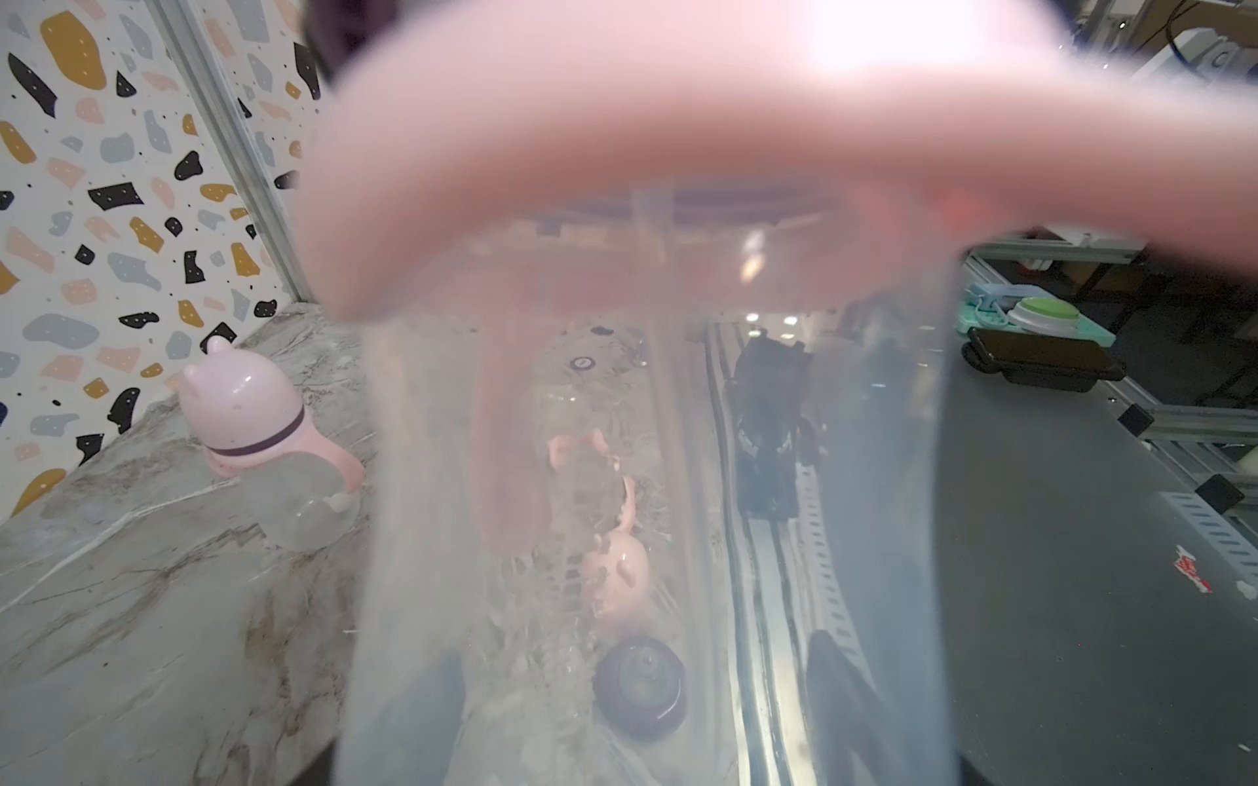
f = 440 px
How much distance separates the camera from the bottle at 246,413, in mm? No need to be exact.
Approx. 318 mm.

